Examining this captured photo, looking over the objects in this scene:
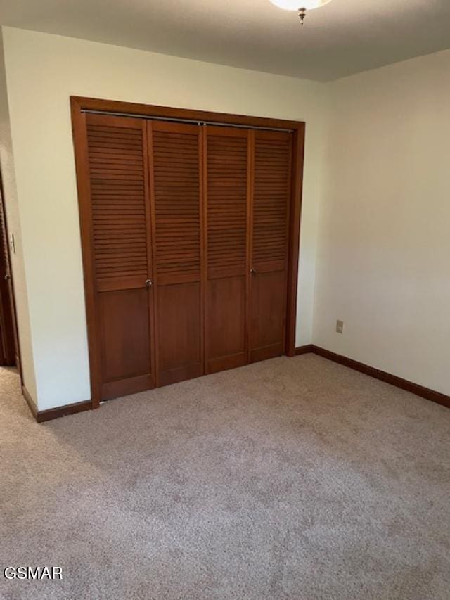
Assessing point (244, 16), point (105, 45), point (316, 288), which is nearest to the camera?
point (244, 16)

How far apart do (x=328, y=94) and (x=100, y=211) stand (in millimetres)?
2257

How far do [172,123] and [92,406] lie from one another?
82.0 inches

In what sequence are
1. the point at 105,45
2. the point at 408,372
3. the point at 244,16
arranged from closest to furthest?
1. the point at 244,16
2. the point at 105,45
3. the point at 408,372

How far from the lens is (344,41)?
8.77 feet

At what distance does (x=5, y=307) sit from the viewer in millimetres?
3666

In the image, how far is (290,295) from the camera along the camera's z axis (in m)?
4.04

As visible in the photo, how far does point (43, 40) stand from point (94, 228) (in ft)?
3.66

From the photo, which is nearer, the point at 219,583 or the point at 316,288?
the point at 219,583

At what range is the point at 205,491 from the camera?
7.42 feet

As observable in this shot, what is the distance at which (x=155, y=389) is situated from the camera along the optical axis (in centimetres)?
343

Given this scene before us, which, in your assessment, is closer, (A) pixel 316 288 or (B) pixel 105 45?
(B) pixel 105 45

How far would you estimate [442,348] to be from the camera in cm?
314

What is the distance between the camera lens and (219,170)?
3.40m

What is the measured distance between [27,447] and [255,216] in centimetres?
239

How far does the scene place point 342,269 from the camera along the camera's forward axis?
12.6ft

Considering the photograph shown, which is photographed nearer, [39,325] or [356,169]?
[39,325]

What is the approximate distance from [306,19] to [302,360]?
2.70 m

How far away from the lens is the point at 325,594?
5.52ft

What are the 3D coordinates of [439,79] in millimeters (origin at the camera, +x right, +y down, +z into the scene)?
(1436, -1481, 2934)

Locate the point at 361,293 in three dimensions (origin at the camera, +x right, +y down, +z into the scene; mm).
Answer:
(1149, -53, 3693)

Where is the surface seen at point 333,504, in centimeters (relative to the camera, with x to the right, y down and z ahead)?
(54, 101, 217)

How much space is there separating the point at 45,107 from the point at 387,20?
200 centimetres
